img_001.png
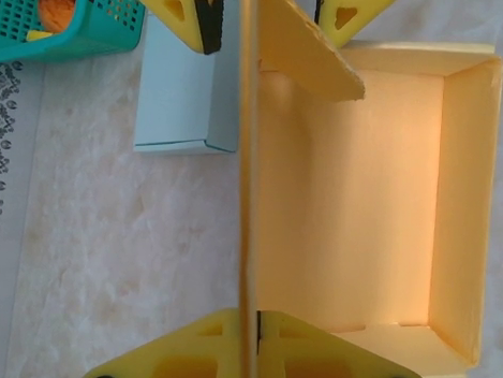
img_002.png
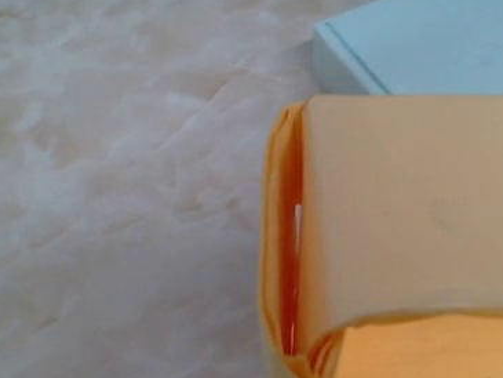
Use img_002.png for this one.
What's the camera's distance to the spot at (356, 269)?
The estimated depth of the spot at (356, 269) from the camera is 7cm.
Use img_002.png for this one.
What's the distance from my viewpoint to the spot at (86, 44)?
The camera sees the spot at (86, 44) at a depth of 36cm.
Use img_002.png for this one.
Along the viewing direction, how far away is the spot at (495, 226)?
The spot at (495, 226) lies at roughly 7cm from the camera.
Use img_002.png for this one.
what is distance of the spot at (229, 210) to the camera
The distance between the camera and the spot at (229, 210) comes out to 27cm.
